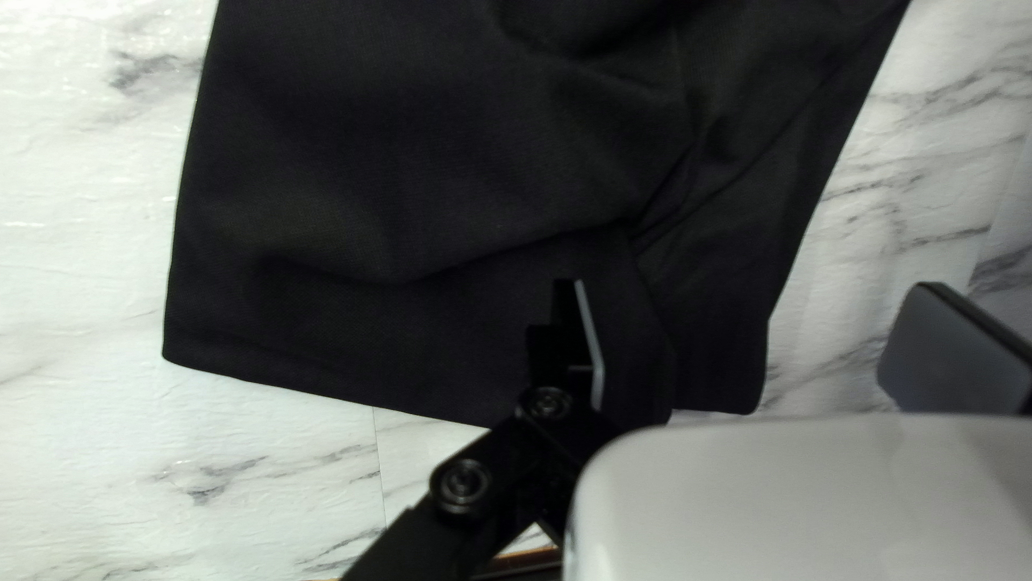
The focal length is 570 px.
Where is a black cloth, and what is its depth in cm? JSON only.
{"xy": [453, 152], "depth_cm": 19.2}
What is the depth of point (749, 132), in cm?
20.8
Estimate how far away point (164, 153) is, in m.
0.192
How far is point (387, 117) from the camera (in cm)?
18.6
